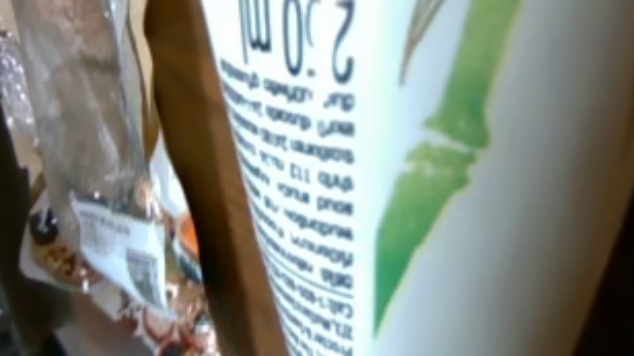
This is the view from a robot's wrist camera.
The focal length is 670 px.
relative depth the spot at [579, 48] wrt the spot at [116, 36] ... -6 inches
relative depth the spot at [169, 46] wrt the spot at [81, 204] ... -2 inches
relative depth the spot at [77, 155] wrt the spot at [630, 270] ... 6 inches
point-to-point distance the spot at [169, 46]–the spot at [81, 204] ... 3 inches
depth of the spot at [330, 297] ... 2 inches
